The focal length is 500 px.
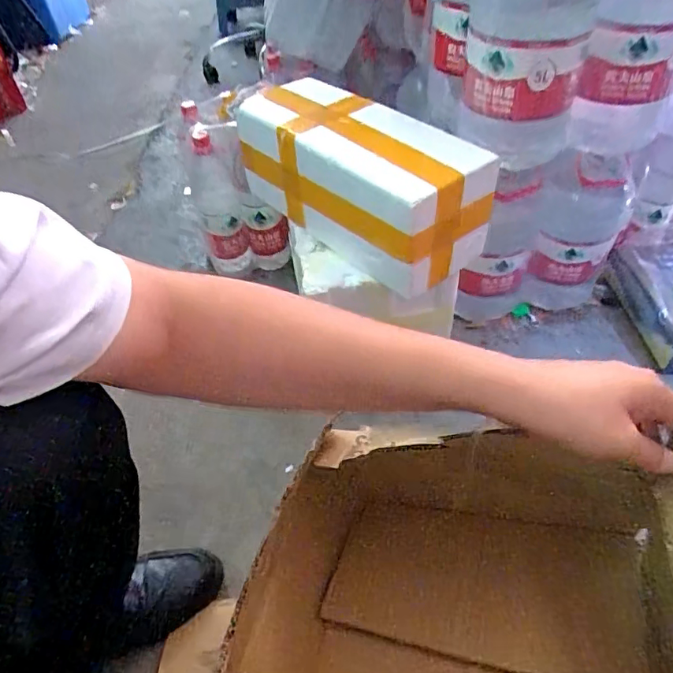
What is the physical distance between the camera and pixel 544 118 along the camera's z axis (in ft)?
2.33

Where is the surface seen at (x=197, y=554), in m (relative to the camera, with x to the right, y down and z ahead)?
(-0.188, 0.295, 0.677)

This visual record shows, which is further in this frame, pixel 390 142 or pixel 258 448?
pixel 258 448

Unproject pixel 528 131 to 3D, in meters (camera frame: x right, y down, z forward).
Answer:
(0.280, -0.298, 0.729)

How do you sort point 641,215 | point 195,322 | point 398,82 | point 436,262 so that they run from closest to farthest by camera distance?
point 195,322, point 436,262, point 641,215, point 398,82

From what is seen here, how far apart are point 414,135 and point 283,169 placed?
21.5 cm

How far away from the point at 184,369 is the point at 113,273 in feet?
0.27

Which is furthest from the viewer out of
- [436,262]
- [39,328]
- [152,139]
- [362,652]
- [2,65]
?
[2,65]

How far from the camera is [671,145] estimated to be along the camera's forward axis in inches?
36.02

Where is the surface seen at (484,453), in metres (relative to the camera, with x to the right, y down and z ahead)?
(0.118, 0.093, 0.399)

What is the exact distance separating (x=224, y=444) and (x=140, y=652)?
0.945 ft

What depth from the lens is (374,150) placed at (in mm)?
702

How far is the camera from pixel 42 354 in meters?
0.25

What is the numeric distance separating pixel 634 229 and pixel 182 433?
936 mm

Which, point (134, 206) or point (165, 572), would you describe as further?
point (134, 206)

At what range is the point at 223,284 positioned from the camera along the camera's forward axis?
0.36m

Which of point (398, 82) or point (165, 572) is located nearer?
point (165, 572)

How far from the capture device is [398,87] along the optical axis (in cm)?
141.9

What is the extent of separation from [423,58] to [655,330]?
75.0 centimetres

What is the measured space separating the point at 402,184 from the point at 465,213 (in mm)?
102

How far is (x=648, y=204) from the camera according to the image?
0.97 meters

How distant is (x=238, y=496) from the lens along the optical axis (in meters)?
0.77

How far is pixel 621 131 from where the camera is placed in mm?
733
